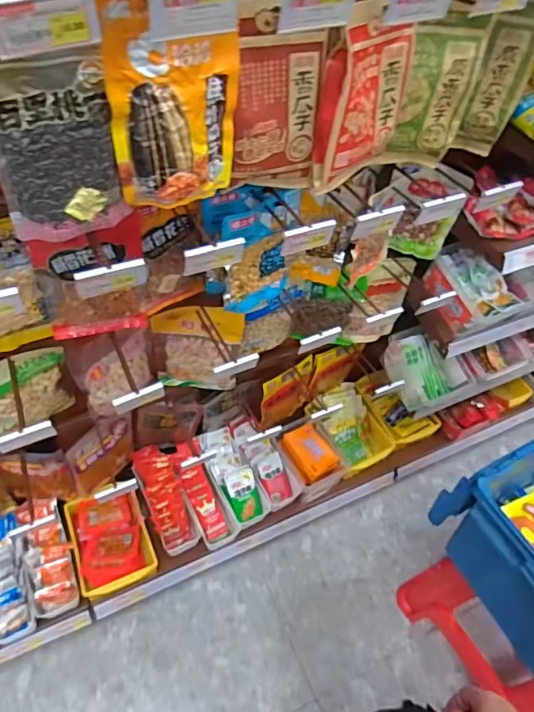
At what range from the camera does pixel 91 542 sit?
1.211m

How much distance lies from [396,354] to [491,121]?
2.059 feet

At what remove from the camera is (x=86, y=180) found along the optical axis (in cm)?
54.1

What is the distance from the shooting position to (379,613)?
146.4 centimetres

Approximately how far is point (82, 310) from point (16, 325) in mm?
105

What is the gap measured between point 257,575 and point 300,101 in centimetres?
125.7

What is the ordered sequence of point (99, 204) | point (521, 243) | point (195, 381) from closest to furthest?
point (99, 204), point (521, 243), point (195, 381)

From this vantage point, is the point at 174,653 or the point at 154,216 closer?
the point at 154,216

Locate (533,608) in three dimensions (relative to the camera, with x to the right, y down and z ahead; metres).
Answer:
(0.437, 0.414, 0.849)

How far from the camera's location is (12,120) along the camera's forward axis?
46.8 centimetres

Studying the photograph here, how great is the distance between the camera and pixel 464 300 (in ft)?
3.445

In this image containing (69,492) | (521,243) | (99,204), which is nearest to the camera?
(99,204)

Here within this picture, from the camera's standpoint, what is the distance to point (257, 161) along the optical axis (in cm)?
63.8

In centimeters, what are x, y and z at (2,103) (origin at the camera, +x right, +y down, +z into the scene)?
(-24.8, -23.7, 45.6)

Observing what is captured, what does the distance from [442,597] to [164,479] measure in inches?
30.89

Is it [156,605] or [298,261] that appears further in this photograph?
[156,605]

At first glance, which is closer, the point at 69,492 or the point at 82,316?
the point at 82,316

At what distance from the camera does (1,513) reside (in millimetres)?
1194

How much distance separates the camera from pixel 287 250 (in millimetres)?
691

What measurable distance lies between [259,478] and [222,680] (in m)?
0.501

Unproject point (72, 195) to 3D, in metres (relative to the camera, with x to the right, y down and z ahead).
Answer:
(-0.217, -0.179, 0.547)

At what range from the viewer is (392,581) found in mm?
1532

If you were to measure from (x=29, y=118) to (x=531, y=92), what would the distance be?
0.742 metres
